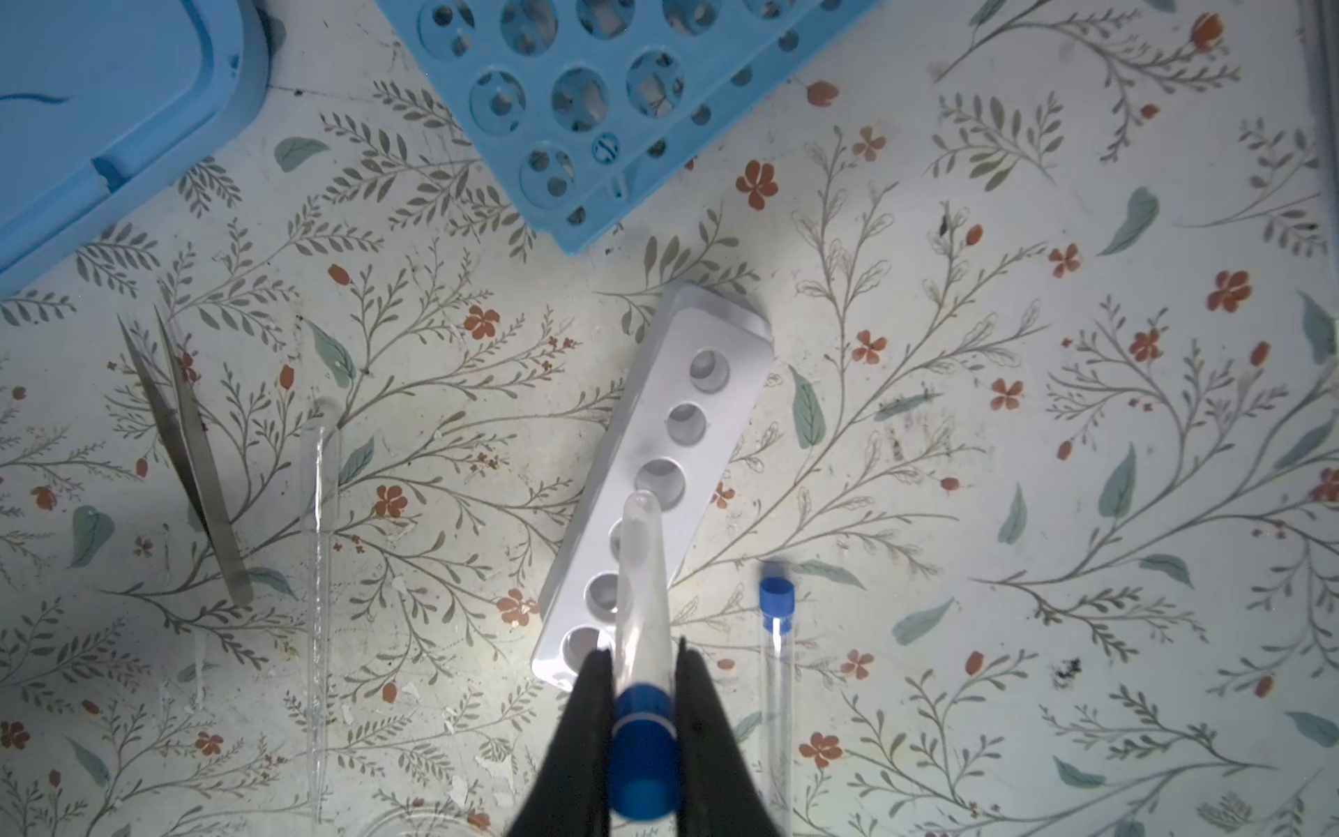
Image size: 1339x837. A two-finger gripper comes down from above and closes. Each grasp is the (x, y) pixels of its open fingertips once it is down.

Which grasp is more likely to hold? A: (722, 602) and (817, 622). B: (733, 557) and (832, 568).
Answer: A

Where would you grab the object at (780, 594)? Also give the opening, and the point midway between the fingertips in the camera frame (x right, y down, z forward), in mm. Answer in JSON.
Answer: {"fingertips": [[734, 610], [811, 610]], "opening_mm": 35, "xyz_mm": [59, 88, 216]}

